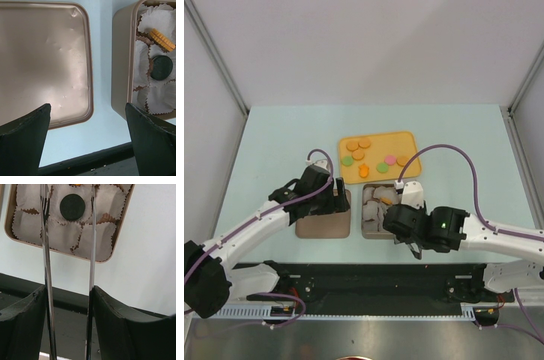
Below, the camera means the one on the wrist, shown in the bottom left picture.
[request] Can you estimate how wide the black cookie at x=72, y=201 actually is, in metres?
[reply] 0.045 metres.
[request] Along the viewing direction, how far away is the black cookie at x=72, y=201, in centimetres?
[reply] 25.5 centimetres.
